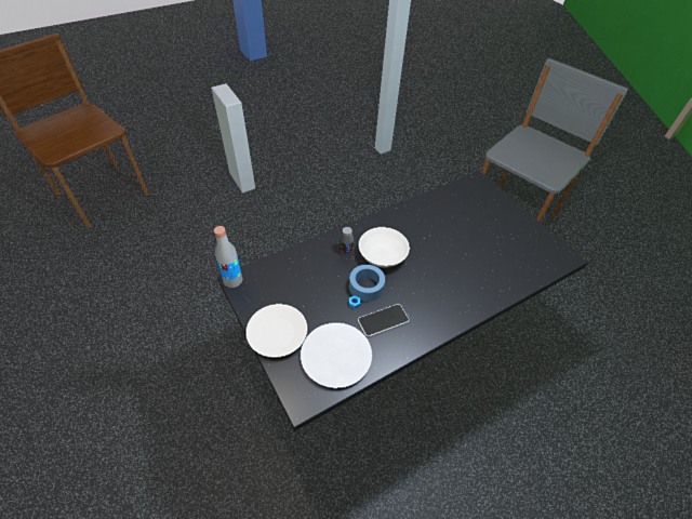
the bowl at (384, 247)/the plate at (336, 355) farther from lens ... bowl
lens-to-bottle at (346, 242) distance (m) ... 1.44
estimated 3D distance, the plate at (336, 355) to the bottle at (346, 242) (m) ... 0.37
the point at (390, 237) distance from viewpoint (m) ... 1.51
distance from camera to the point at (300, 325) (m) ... 1.30
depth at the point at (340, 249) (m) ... 1.49
